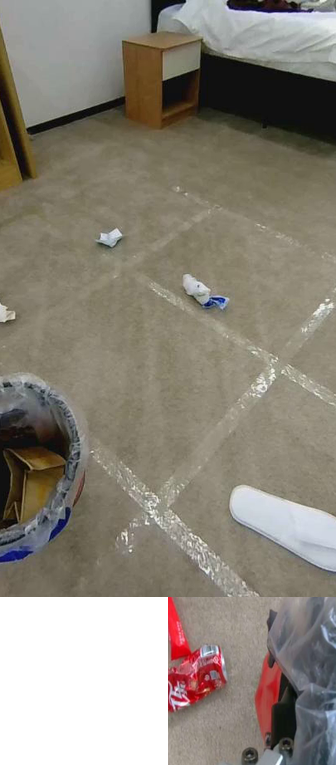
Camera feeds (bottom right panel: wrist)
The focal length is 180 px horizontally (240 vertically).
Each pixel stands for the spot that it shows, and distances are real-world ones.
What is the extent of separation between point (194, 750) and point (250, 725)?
11.3 cm

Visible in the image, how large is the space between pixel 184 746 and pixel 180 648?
0.136 metres

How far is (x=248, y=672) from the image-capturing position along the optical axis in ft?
1.308

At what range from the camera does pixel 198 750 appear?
14.38 inches

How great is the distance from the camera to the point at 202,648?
0.342 metres

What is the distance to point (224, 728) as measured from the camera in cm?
37.8

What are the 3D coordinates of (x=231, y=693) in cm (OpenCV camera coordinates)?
(-4.1, 1.9, 38.7)

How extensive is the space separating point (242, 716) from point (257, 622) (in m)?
0.157

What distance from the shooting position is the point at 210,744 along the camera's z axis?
14.57 inches

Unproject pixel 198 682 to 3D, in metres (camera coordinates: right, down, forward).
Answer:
(-0.094, 0.003, 0.346)

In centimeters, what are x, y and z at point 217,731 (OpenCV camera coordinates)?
(-6.7, 7.6, 37.5)

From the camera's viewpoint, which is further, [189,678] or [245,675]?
[245,675]

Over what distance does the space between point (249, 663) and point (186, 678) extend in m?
0.127

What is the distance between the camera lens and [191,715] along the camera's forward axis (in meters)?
0.369

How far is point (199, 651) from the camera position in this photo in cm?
34.2

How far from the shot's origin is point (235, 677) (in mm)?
392

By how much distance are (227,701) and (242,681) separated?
1.75 inches

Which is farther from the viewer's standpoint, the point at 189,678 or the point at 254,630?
the point at 254,630

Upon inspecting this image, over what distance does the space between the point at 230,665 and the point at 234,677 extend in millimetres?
19

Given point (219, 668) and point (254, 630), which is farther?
point (254, 630)

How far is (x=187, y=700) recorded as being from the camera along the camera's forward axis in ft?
1.146
